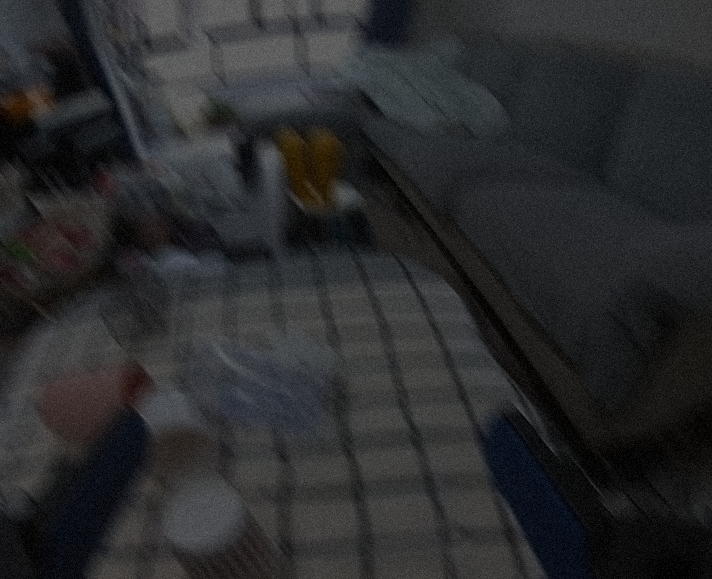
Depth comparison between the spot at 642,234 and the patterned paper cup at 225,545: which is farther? spot at 642,234
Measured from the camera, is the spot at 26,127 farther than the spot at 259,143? No.
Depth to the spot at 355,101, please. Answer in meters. 2.48
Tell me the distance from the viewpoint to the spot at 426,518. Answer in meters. 0.30
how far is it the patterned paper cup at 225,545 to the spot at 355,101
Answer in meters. 2.62
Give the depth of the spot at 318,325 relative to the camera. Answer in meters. 0.51
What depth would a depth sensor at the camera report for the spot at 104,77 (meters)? 2.71
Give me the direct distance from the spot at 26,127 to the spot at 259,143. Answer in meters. 1.41
